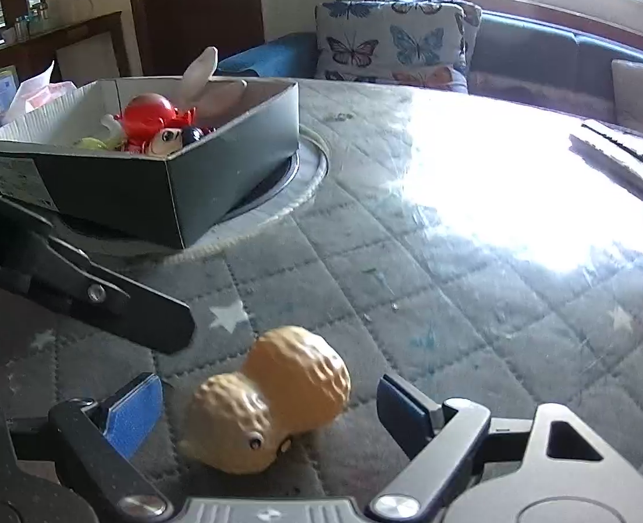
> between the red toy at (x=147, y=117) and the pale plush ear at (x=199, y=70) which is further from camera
Given the red toy at (x=147, y=117) and the pale plush ear at (x=199, y=70), the farther one from the lens is the pale plush ear.
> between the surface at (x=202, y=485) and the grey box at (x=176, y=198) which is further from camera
Given the surface at (x=202, y=485) and the grey box at (x=176, y=198), the farther one from the lens is the grey box at (x=176, y=198).
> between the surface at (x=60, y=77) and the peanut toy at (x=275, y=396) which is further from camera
Given the surface at (x=60, y=77) and the peanut toy at (x=275, y=396), the farther one from the lens is the surface at (x=60, y=77).
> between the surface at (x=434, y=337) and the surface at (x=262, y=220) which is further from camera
Given the surface at (x=434, y=337) and the surface at (x=262, y=220), the farther one from the lens is the surface at (x=262, y=220).
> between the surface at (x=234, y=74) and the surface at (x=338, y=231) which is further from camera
Given the surface at (x=234, y=74) and the surface at (x=338, y=231), the farther one from the lens is the surface at (x=234, y=74).
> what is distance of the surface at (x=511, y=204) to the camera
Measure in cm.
The camera is separated from the surface at (x=511, y=204) by 32.9 centimetres.
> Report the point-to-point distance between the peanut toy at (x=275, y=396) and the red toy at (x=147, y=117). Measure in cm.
Straight-line distance, the peanut toy at (x=275, y=396) to the red toy at (x=147, y=117): 28.3 centimetres.
